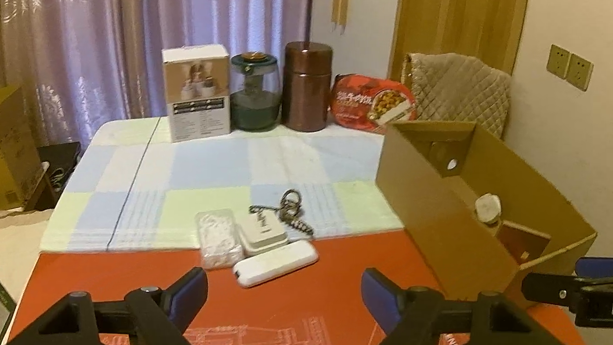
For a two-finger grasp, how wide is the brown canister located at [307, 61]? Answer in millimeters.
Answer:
Approximately 105 millimeters.
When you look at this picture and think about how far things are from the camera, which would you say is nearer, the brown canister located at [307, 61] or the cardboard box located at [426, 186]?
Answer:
The cardboard box.
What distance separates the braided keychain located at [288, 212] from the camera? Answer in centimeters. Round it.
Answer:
Approximately 50 centimeters.
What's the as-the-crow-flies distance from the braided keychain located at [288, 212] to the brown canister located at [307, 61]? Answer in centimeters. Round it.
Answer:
Approximately 34 centimeters.
